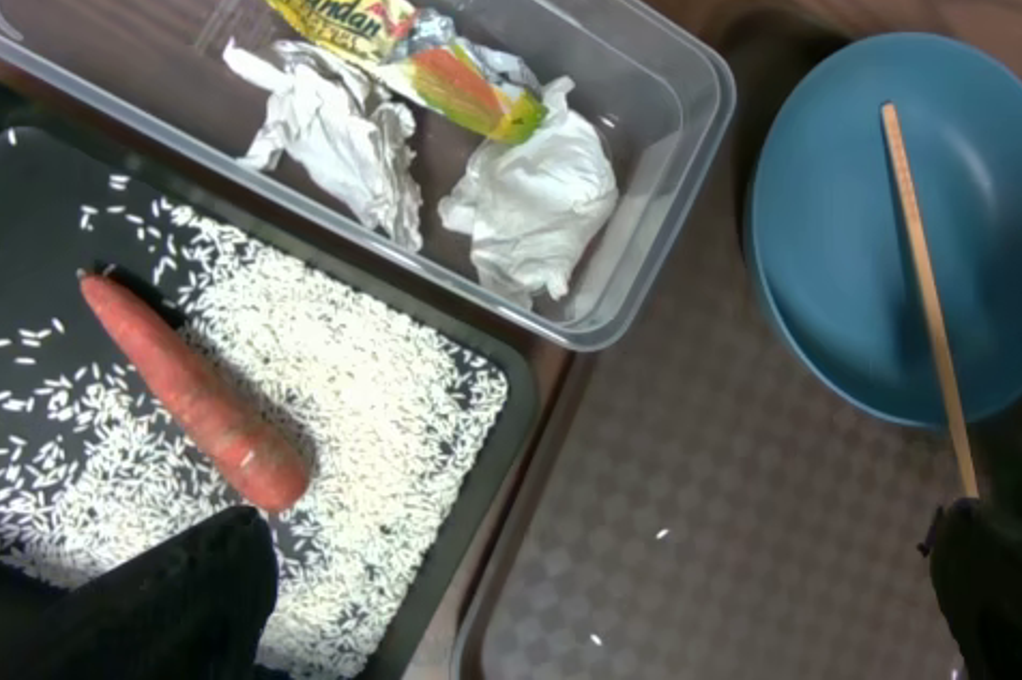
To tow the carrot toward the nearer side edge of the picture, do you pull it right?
No.
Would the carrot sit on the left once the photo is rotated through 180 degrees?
No.
